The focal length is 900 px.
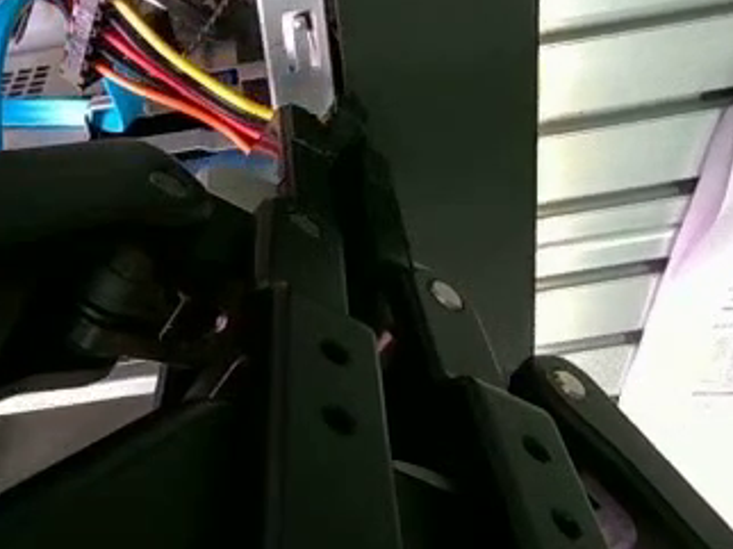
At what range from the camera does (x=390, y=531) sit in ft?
0.251

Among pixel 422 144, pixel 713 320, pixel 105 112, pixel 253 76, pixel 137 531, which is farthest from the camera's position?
pixel 713 320

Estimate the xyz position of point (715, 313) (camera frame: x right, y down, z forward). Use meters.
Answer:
(0.162, 0.018, 0.445)

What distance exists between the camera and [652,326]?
444 millimetres

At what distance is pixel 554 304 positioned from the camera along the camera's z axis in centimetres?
43.3

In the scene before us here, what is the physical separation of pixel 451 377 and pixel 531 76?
0.260ft

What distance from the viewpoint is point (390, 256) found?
0.427 ft

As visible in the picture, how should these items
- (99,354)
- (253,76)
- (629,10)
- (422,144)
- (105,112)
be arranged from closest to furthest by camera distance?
(99,354) < (422,144) < (105,112) < (253,76) < (629,10)

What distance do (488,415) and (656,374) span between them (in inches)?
15.23

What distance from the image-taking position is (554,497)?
0.303 ft

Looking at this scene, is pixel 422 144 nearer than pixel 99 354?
No

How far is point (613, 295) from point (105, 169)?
14.19 inches

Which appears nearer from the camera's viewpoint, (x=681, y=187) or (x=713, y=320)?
(x=681, y=187)

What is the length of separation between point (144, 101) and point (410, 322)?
14.9cm

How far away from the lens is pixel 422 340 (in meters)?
0.115

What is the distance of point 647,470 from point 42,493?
0.242ft

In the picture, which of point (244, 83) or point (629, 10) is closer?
point (244, 83)

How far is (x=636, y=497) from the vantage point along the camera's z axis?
0.111 metres

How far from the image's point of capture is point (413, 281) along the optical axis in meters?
0.125

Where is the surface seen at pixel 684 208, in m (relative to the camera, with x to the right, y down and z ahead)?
(0.137, -0.029, 0.412)

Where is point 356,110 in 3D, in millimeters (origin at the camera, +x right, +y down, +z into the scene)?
(-2, -30, 163)

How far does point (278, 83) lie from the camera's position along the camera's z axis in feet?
0.541
